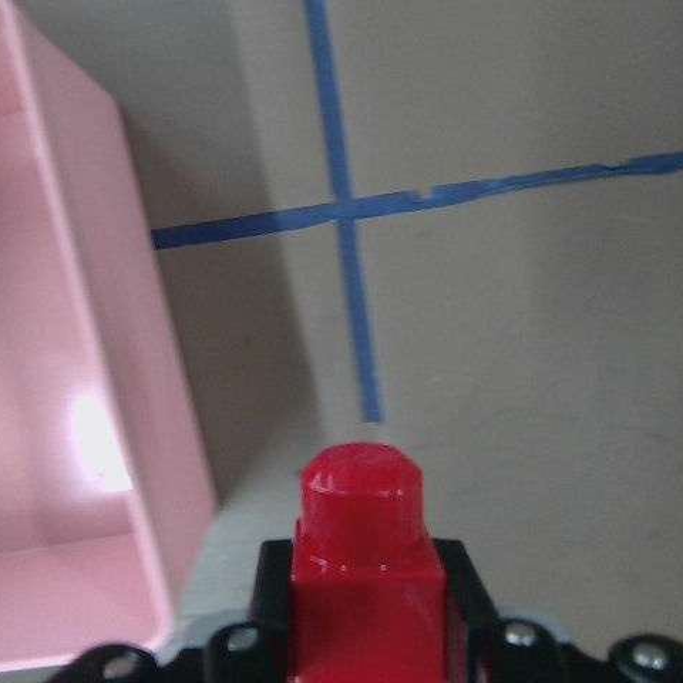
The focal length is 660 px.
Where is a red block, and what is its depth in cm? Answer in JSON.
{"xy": [369, 576], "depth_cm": 13.2}
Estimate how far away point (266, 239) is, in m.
0.321
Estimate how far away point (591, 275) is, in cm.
30.4
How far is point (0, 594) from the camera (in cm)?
31.0
